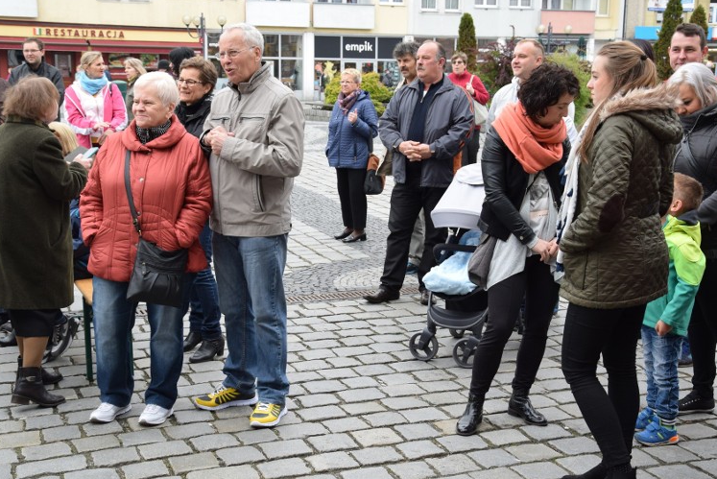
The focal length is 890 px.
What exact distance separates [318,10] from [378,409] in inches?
1845

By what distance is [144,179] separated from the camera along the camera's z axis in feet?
15.2

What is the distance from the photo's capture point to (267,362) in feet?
16.3

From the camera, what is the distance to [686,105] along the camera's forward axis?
15.9ft

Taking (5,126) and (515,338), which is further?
(515,338)

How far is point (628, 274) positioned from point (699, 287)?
1314 millimetres

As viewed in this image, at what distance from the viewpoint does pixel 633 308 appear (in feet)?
12.8

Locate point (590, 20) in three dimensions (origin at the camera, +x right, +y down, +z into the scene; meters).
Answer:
(14.80, -13.94, 56.18)

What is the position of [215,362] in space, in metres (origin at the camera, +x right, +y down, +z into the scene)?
(-0.96, 0.83, 5.98)

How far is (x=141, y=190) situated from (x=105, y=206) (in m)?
0.26

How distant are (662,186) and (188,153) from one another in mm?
2400

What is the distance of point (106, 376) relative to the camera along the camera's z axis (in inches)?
192

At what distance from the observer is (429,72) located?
23.5 feet

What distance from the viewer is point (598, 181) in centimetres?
370

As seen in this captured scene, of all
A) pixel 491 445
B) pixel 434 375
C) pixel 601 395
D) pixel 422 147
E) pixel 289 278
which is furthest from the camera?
pixel 289 278

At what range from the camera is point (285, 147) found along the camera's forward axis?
4675 millimetres

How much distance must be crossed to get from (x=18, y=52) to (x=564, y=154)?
139 feet

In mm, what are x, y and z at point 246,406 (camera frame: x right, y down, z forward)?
(-657, 977, 5199)

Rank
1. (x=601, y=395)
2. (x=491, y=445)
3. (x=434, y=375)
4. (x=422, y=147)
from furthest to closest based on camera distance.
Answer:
(x=422, y=147)
(x=434, y=375)
(x=491, y=445)
(x=601, y=395)

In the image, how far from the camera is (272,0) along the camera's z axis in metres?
49.7

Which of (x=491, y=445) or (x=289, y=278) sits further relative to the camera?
(x=289, y=278)

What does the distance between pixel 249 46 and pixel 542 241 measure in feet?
6.14

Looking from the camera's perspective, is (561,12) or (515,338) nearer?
(515,338)
